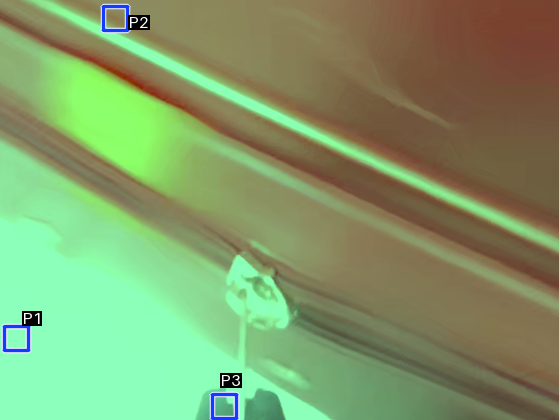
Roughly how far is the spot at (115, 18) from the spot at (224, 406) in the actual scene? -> 56 millimeters.
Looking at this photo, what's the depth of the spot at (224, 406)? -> 84 millimeters.
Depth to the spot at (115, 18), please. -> 76 millimeters.
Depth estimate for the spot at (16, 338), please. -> 220 millimeters.
